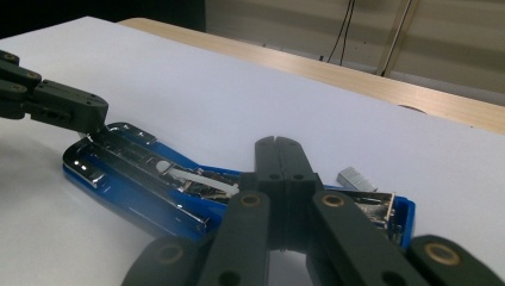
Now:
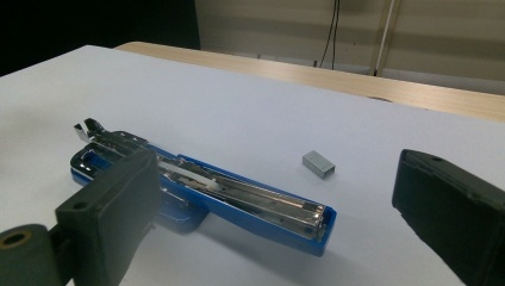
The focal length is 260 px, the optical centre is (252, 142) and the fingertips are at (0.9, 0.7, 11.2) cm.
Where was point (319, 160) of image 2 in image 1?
[358, 179]
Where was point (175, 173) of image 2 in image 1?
[192, 182]
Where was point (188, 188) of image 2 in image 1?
[206, 200]
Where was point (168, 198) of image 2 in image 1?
[182, 216]
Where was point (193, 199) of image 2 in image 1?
[212, 215]
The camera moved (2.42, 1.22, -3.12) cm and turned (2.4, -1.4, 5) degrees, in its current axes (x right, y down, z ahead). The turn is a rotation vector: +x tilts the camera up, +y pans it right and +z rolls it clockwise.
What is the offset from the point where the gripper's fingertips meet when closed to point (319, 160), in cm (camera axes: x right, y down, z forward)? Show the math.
Same point in image 1: (358, 179)
Lens distortion: small
Without the rotation = (358, 179) rotated by (-2.4, 1.4, -5) degrees = (370, 181)
Disparity in x = 370 - 319 = 51 px
Pixels from centre = 370 - 252 = 118 px
Depth = (focal length × move right - pixels from centre × move ahead) / disparity = (260 × 2.42 - 118 × (-3.12)) / 51 = (629.2 - (-368.16)) / 51 = 997.36 / 51 = 19.6 cm
Right of the camera = (x - centre x) × depth / focal length = (319 - 252) × 19.6 / 260 = 5.1 cm
Down from the camera = (y - centre y) × depth / focal length = (160 - 142) × 19.6 / 260 = 1.4 cm
Offset = (right, down, depth) - fingertips = (5.1, 1.4, 19.6) - (0.9, 0.7, 11.2) = (4.2, 0.7, 8.4) cm
Is that point where the fingertips would close? no
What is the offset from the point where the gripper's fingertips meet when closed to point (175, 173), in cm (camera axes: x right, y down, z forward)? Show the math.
Same point in image 1: (192, 182)
Lens distortion: small
Without the rotation = (192, 182) rotated by (-2.4, 1.4, -5) degrees = (202, 198)
Disparity in x = 202 - 175 = 27 px
Pixels from centre = 202 - 252 = -50 px
Depth = (focal length × move right - pixels from centre × move ahead) / disparity = (260 × 2.42 - (-50) × (-3.12)) / 27 = (629.2 - 156) / 27 = 473.2 / 27 = 17.5 cm
Right of the camera = (x - centre x) × depth / focal length = (175 - 252) × 17.5 / 260 = -5.2 cm
Down from the camera = (y - centre y) × depth / focal length = (173 - 142) × 17.5 / 260 = 2.1 cm
Offset = (right, down, depth) - fingertips = (-5.2, 2.1, 17.5) - (0.9, 0.7, 11.2) = (-6.1, 1.4, 6.3) cm
Is that point where the fingertips would close? no
